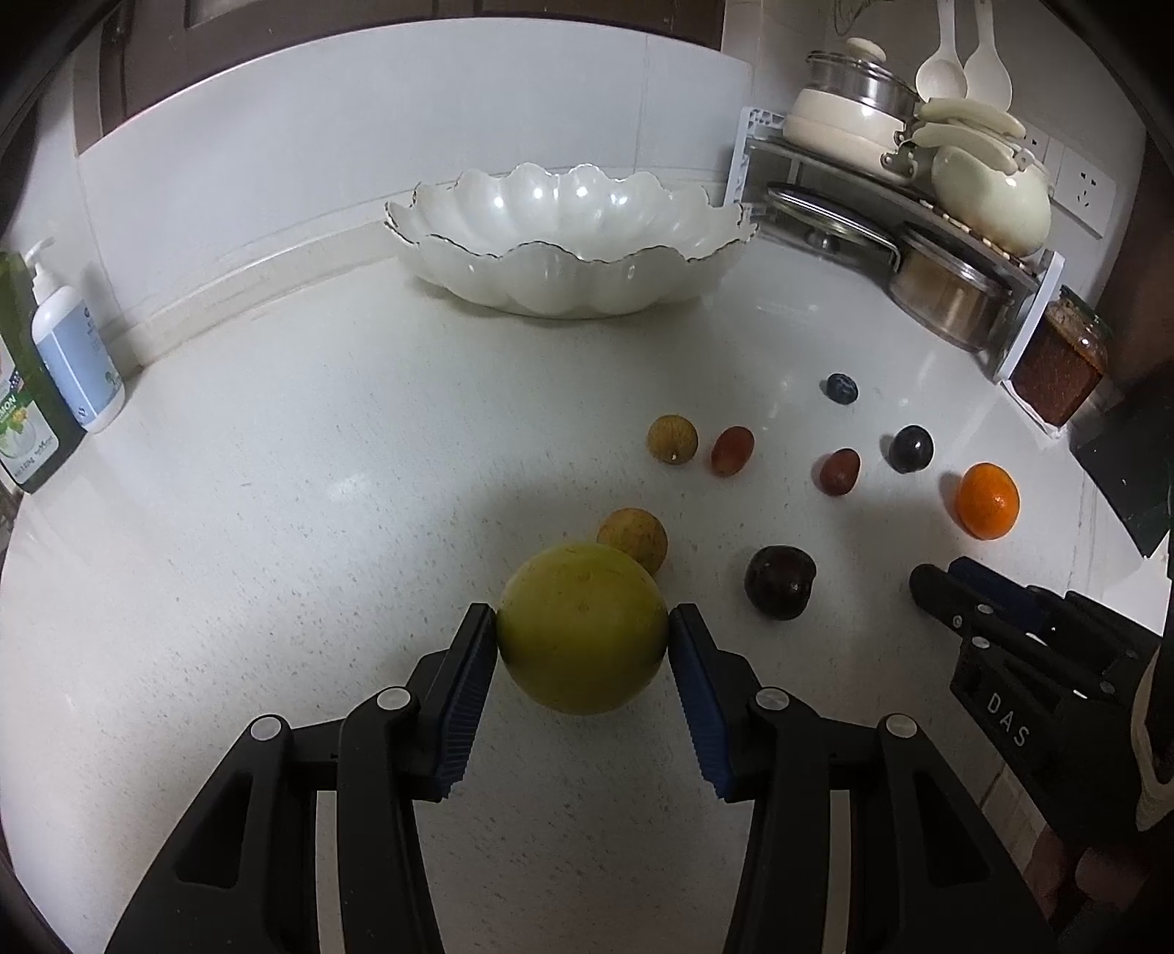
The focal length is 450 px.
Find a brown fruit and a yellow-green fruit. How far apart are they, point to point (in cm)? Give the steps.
Brown fruit: pixel (670, 442), depth ≈ 19.9 cm
Yellow-green fruit: pixel (580, 617), depth ≈ 10.0 cm
Gap across the image ≈ 6.6 cm
Depth gap = 19.9 - 10.0 = 9.9 cm
Distance = sqrt(gap across the image^2 + depth gap^2) = sqrt(6.6^2 + 9.9^2) = 11.9 cm
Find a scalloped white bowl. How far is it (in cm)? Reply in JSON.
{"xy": [580, 243], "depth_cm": 37.5}
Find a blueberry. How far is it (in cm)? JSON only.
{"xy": [841, 389], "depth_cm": 24.6}
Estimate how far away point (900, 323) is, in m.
0.359
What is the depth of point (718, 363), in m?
0.268
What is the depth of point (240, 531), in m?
0.172
